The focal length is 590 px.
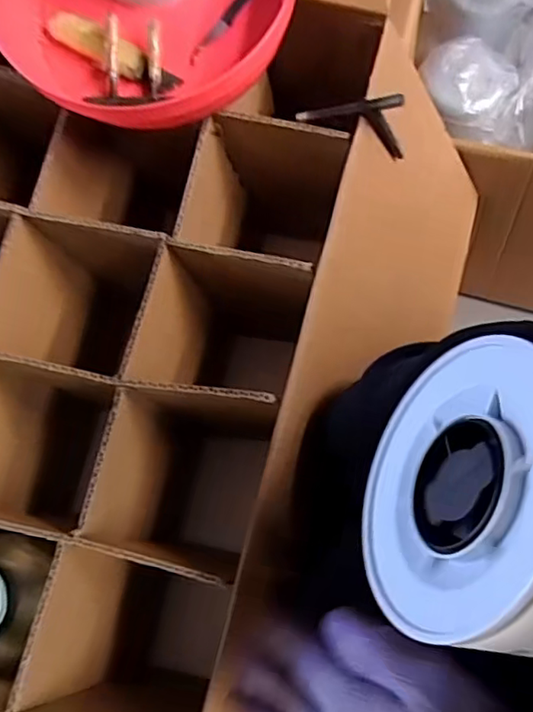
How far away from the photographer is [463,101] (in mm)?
648

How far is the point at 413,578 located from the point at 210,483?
0.37 meters

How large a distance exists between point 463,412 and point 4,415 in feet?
1.26

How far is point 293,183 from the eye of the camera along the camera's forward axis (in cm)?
57.9

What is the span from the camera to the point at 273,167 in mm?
564

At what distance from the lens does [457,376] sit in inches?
10.37

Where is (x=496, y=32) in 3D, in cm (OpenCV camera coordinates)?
(28.6, -37.7, 72.9)

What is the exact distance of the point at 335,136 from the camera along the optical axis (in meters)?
0.49

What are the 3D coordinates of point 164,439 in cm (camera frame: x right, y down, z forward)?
(-7.9, 7.8, 52.0)

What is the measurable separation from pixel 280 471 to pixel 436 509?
0.17 metres

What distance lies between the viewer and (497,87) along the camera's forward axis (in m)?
0.65

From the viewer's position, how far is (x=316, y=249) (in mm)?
692

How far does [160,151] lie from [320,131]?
0.660 ft

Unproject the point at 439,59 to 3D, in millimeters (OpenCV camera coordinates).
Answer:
(198, -313, 669)

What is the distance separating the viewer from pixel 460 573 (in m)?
0.22

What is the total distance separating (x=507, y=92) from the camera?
2.138 ft
